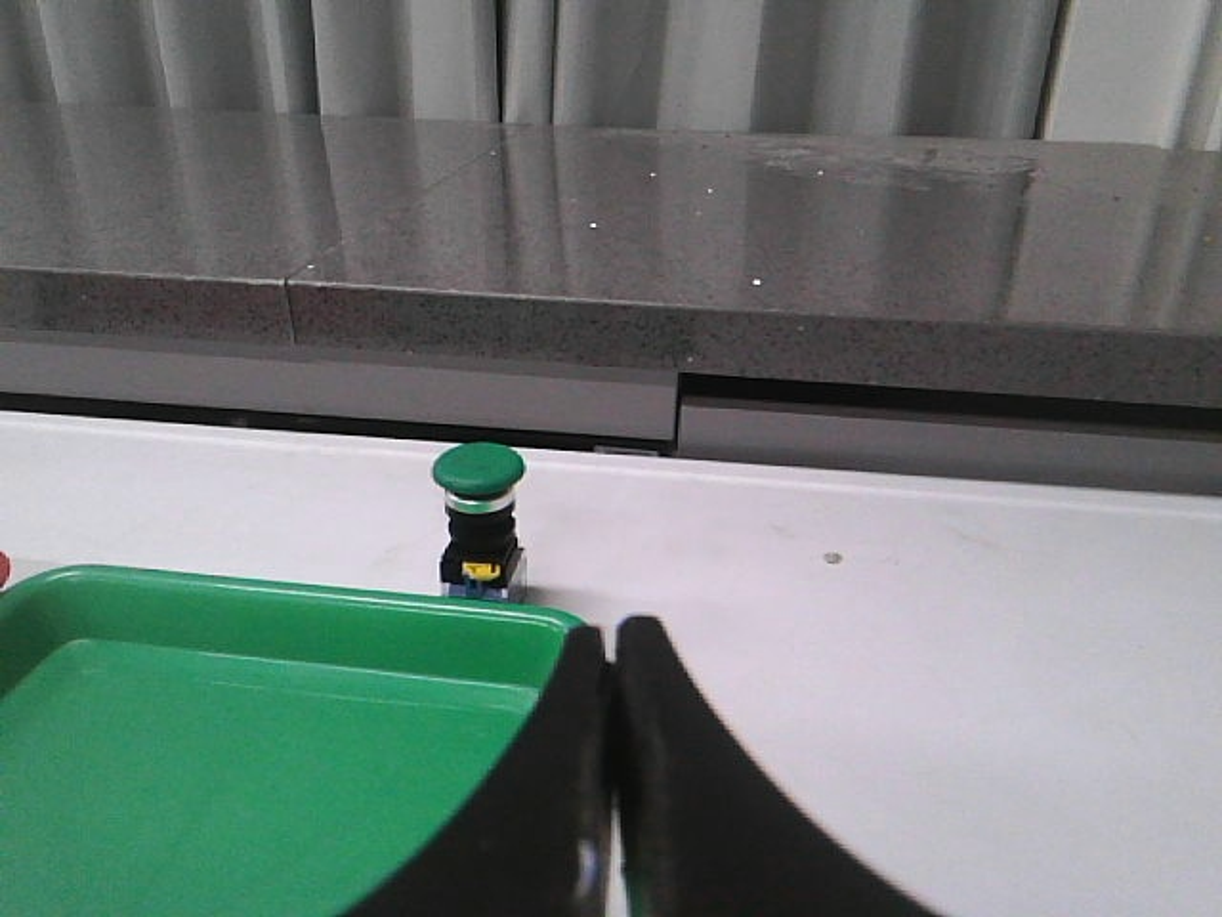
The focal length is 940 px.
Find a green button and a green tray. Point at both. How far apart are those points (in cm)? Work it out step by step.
Green button: at (478, 469), depth: about 38.8 cm
Green tray: at (226, 746), depth: about 35.1 cm
Offset across the image: about 13.4 cm
Depth offset = 38.8 - 35.1 = 3.7 cm
Distance = sqrt(offset across the image^2 + depth offset^2) = sqrt(13.4^2 + 3.7^2) = 13.9 cm
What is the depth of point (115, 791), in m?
0.330
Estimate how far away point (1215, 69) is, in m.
0.994
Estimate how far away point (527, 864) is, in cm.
6.7
